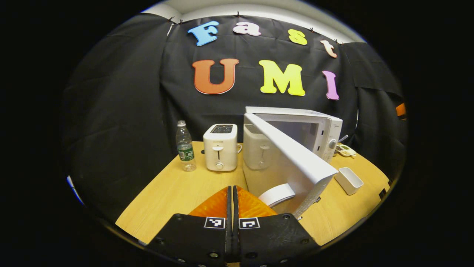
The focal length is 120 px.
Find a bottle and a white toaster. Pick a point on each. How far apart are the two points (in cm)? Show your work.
Bottle: pixel (183, 136), depth ≈ 41.0 cm
White toaster: pixel (219, 137), depth ≈ 41.5 cm
Difference across the image ≈ 13.8 cm
Depth difference = 41.5 - 41.0 = 0.5 cm
Total distance = √(difference across the image² + depth difference²) = √(13.8² + 0.5²) = 13.8 cm
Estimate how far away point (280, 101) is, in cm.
78.3
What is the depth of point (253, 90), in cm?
76.0
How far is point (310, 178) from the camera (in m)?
0.083
